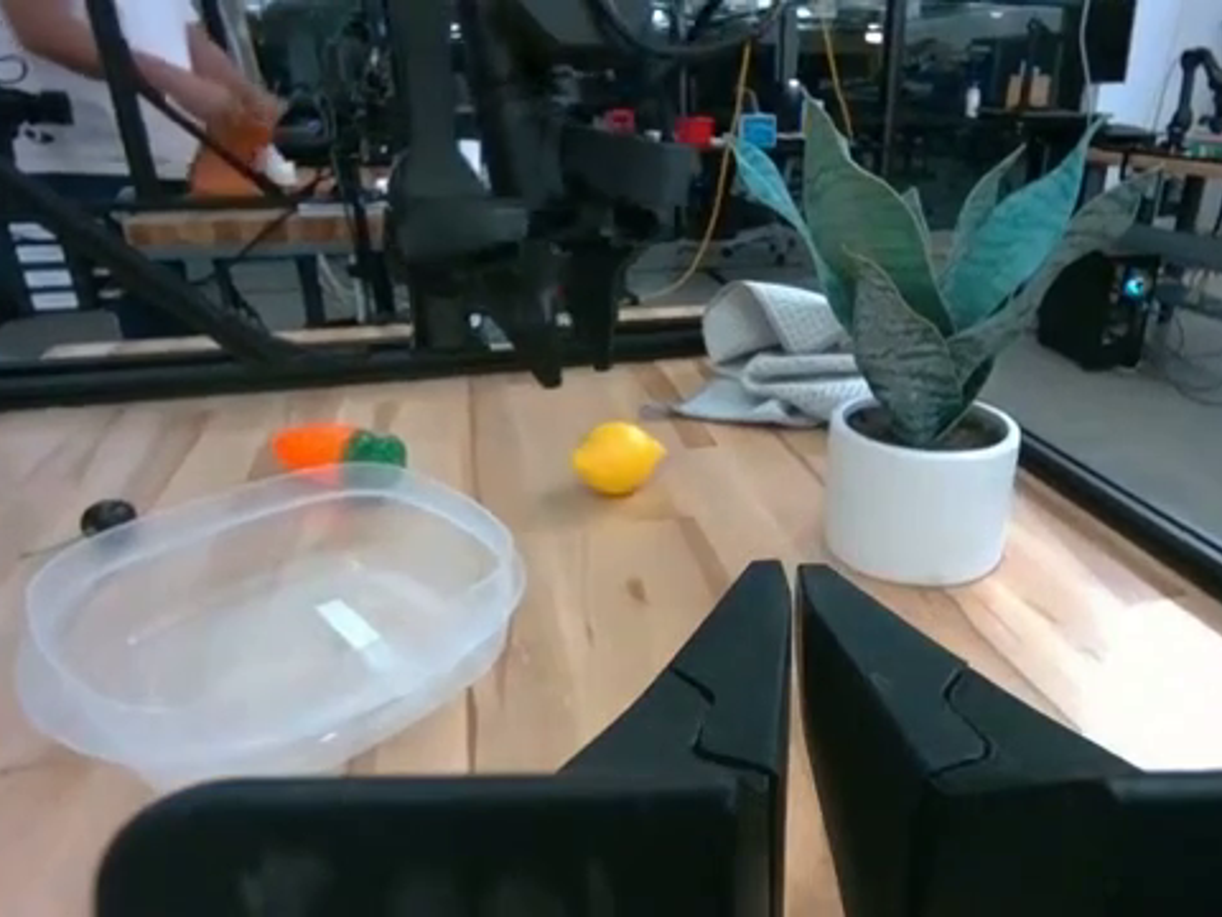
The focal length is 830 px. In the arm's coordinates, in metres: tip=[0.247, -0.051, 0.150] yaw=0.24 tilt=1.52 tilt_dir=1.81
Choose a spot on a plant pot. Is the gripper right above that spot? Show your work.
Plant pot: at (922, 492)
Spot straight below the gripper: below the picture
Error right in the picture: about 0.084 m
Error up in the picture: about 0.275 m
Picture right, in the arm's axes = (cos(yaw), sin(yaw)) = (cos(0.24), sin(0.24)) = (0.971, 0.238)
Picture up, in the arm's axes = (-sin(yaw), cos(yaw)) = (-0.238, 0.971)
Move = error right * picture right + error up * picture up = 0.084 * (0.971, 0.238) + 0.275 * (-0.238, 0.971) = (0.016, 0.287) m
Goal = tip + move = (0.247, -0.051) + (0.016, 0.287) = (0.263, 0.236) m
Length of the move = sqrt(0.016^2 + 0.287^2) = 0.287 m
Lined up (within 0.02 m)? 0.287 >= 0.02, so no
